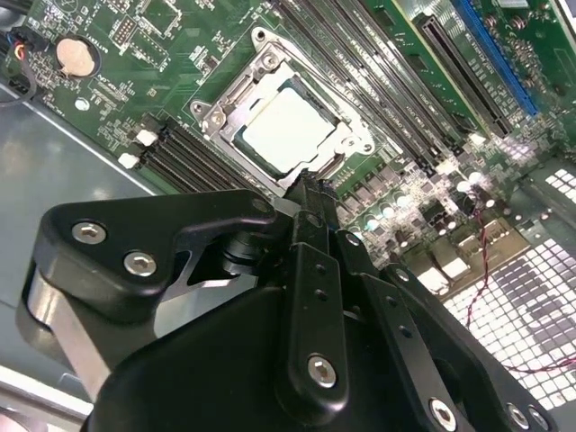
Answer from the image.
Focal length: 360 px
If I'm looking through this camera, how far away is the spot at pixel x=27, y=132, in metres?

0.19

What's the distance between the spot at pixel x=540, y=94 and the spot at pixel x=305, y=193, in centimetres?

14

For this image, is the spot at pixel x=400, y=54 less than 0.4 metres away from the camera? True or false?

True.

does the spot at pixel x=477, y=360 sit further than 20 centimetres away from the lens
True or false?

False.

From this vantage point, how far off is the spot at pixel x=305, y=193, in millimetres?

143

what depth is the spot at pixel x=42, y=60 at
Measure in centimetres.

20

